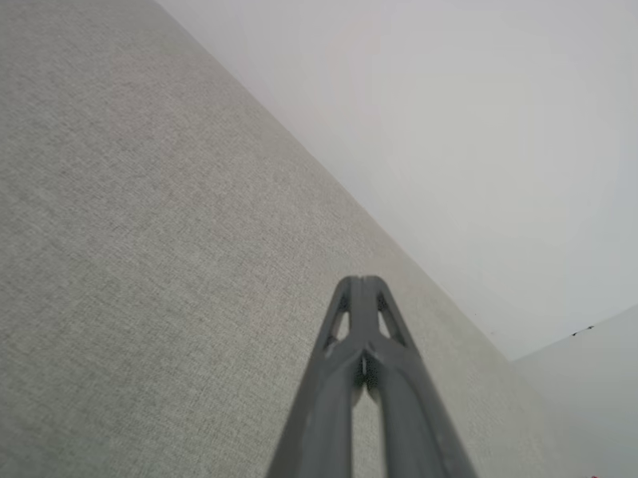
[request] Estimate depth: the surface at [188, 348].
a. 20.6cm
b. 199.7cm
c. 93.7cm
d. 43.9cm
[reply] a.
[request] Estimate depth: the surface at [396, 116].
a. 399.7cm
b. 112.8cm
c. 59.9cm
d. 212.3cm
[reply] c.
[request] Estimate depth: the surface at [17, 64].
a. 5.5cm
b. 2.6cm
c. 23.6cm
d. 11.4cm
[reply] c.
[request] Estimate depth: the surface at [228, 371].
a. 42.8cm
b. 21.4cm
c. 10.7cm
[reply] b.
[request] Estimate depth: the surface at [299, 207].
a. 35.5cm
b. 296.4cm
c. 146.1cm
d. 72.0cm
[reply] a.
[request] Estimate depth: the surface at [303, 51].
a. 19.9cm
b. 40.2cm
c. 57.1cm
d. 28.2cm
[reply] c.
